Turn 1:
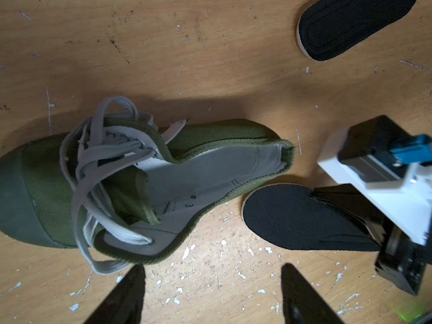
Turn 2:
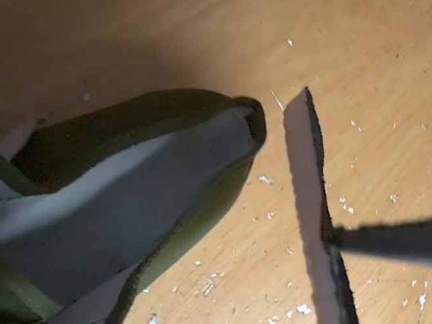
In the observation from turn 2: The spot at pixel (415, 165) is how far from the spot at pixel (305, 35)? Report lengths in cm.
14 cm
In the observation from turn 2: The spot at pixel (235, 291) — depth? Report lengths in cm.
29 cm
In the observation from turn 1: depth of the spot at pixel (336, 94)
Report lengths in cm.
28 cm
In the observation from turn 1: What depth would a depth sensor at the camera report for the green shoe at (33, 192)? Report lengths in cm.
16 cm
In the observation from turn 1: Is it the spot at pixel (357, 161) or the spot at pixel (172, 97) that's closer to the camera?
the spot at pixel (357, 161)
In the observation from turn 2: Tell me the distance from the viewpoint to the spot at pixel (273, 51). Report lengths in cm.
34 cm
